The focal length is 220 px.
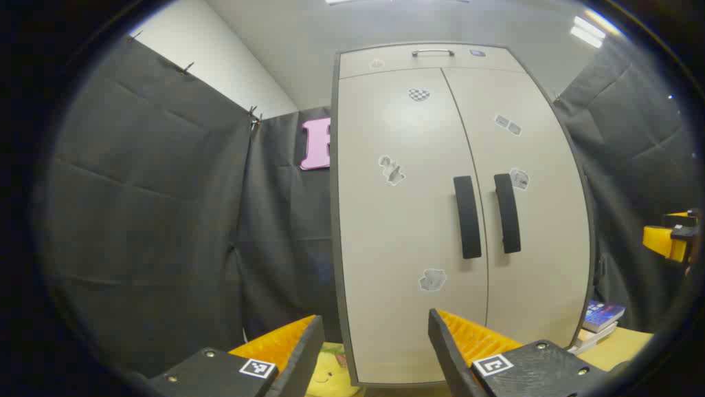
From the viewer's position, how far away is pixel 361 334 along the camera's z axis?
287mm

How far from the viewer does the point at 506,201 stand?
0.245 metres

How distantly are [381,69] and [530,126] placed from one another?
323mm

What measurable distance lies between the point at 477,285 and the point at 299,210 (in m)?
0.705

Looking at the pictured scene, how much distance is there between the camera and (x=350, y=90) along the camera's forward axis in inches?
15.42

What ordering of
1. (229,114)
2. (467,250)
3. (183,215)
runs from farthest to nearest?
1. (229,114)
2. (183,215)
3. (467,250)

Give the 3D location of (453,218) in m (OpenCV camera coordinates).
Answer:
(0.142, 0.031, 0.286)

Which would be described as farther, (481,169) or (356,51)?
(356,51)

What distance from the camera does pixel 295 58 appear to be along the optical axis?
133.1 cm

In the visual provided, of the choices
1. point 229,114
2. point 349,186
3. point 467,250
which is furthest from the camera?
point 229,114

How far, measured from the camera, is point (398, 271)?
29.4 cm

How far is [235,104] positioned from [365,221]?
0.925 meters

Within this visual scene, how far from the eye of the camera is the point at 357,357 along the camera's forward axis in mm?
279

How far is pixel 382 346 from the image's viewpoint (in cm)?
27.1

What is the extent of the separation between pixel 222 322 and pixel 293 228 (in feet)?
1.712

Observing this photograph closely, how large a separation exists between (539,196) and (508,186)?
0.079 m

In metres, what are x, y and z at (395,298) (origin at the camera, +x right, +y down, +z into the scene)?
(0.060, 0.166, 0.286)

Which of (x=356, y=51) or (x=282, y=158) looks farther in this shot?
(x=282, y=158)

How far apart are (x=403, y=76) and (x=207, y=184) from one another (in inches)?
28.93

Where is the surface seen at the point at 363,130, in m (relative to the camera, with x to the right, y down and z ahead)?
(0.016, -0.133, 0.361)

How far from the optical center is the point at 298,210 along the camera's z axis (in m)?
0.840

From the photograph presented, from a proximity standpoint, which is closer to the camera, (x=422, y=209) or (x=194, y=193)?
(x=422, y=209)

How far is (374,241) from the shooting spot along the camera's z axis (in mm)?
315
